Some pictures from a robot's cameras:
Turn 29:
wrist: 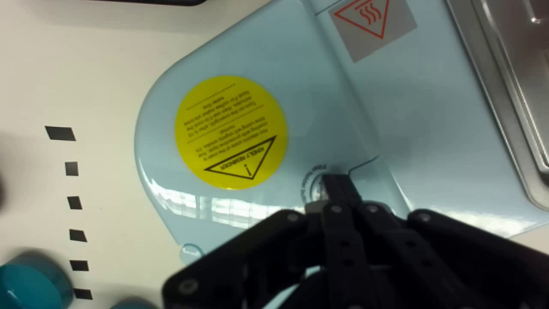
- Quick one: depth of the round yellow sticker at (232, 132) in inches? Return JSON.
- {"value_in": 7.1}
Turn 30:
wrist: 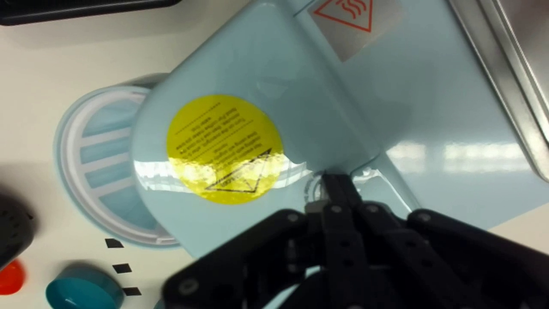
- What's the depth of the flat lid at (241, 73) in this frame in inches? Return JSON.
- {"value_in": 6.1}
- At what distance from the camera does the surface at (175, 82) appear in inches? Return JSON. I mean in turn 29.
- {"value_in": 7.0}
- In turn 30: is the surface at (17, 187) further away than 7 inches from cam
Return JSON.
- {"value": true}
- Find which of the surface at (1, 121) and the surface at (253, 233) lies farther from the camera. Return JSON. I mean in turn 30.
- {"value": "surface at (1, 121)"}
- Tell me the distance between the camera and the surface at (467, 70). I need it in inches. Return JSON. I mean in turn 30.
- {"value_in": 5.9}
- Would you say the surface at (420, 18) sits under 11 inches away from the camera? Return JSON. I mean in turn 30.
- {"value": true}
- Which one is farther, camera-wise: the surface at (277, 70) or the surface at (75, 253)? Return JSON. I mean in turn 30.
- {"value": "surface at (75, 253)"}
